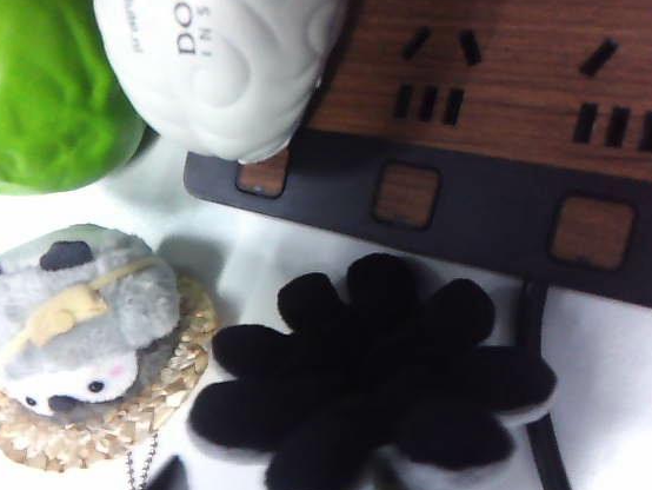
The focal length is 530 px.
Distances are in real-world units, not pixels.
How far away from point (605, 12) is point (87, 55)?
13.3 centimetres

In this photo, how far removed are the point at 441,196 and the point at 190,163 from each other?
0.248ft

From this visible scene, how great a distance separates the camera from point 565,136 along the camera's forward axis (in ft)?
0.39

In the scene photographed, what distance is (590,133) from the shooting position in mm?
118

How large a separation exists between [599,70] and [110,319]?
0.13 meters

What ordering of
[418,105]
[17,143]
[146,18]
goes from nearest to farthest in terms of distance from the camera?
[146,18], [418,105], [17,143]

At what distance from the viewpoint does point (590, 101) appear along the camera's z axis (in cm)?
11.8

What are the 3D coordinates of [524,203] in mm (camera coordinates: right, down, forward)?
(45, -10, 123)

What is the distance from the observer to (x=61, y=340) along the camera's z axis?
0.14 metres

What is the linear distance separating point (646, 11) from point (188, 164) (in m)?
0.12

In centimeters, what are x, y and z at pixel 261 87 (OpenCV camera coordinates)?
(-1.3, -3.3, 11.3)

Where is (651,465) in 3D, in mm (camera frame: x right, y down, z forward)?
(88, 59, 143)

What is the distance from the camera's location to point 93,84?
15.6 cm

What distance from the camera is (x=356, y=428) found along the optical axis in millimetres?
104

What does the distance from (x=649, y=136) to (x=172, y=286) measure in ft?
0.41

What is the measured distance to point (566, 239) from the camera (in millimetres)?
119

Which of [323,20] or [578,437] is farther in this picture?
[578,437]

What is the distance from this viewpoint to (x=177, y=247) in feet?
0.66

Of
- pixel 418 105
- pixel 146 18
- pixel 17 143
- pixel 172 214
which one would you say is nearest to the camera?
pixel 146 18

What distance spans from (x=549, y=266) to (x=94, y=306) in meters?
0.12

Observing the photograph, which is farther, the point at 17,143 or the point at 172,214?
the point at 172,214

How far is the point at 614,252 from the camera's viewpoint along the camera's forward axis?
0.377ft
